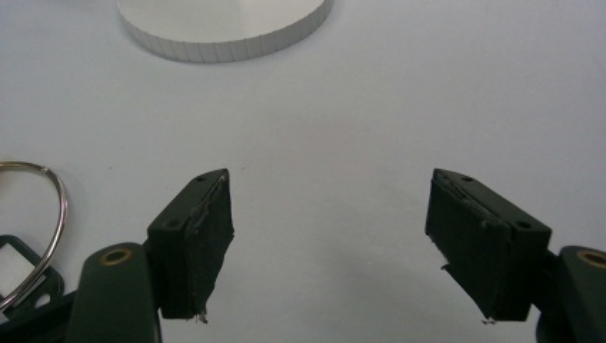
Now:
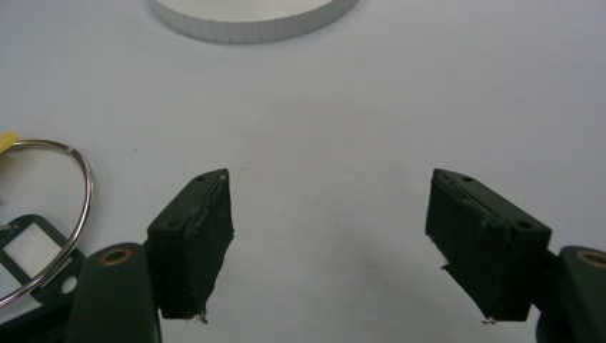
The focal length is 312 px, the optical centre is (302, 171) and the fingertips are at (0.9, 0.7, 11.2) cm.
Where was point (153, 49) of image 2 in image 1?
[129, 70]
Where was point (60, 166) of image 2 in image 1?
[35, 187]
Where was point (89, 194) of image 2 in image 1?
[64, 212]
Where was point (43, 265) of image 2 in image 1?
[16, 283]
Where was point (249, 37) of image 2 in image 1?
[223, 56]
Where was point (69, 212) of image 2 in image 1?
[43, 231]
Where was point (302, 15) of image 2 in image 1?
[270, 34]
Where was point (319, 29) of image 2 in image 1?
[289, 46]
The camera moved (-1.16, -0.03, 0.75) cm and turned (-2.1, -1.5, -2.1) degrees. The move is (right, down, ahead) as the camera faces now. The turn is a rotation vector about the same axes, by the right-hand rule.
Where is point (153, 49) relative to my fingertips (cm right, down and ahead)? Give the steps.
Match in image 1: (129, 70)
Lens distortion: small
Corrected for the turn = (129, 70) rotated by (2.1, 1.5, 2.1) degrees = (141, 53)
Parallax in x = 141 - 153 = -12 px
Pixels from centre = 141 - 302 = -161 px
Depth = (focal length * move right - pixels from centre * move ahead) / parallax = (312 * (-1.16) - (-161) * 0.75) / (-12) = (-361.92 - (-120.75)) / (-12) = -241.17 / (-12) = 20.1 cm
Right of the camera = (x - centre x) * depth / focal length = (153 - 302) * 20.1 / 312 = -9.6 cm
Down from the camera = (y - centre y) * depth / focal length = (49 - 171) * 20.1 / 312 = -7.9 cm
Offset = (right, down, depth) - fingertips = (-9.6, -7.9, 20.1) - (0.9, 0.7, 11.2) = (-10.5, -8.6, 8.9) cm
Would the fingertips close on that exact spot? no
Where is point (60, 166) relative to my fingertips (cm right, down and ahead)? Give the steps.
Match in image 1: (35, 187)
Lens distortion: small
Corrected for the turn = (35, 187) rotated by (2.1, 1.5, 2.1) degrees = (49, 166)
Parallax in x = 49 - 60 = -11 px
Pixels from centre = 49 - 302 = -253 px
Depth = (focal length * move right - pixels from centre * move ahead) / parallax = (312 * (-1.16) - (-253) * 0.75) / (-11) = (-361.92 - (-189.75)) / (-11) = -172.17 / (-11) = 15.7 cm
Right of the camera = (x - centre x) * depth / focal length = (60 - 302) * 15.7 / 312 = -12.2 cm
Down from the camera = (y - centre y) * depth / focal length = (166 - 171) * 15.7 / 312 = -0.3 cm
Offset = (right, down, depth) - fingertips = (-12.2, -0.3, 15.7) - (0.9, 0.7, 11.2) = (-13.1, -1.0, 4.5) cm
Would the fingertips close on that exact spot? no
